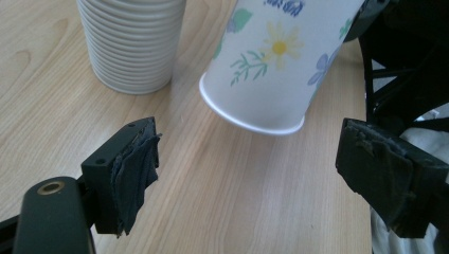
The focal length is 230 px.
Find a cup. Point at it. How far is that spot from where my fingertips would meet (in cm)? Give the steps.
Where the fingertips would meet: at (243, 142), depth: about 11.4 cm
Cup: at (280, 44), depth: about 9.8 cm
Forward = object depth - fingertip depth = 9.8 - 11.4 = -1.6 cm
Right of the fingertips: about 1.4 cm
Down from the fingertips: about -4.3 cm
Straight-line distance = sqrt(forward^2 + right^2 + down^2) = sqrt((-1.6)^2 + 1.4^2 + (-4.3)^2) = 4.8 cm
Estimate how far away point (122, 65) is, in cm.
17.3
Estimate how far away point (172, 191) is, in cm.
17.8
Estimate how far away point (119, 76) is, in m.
0.186
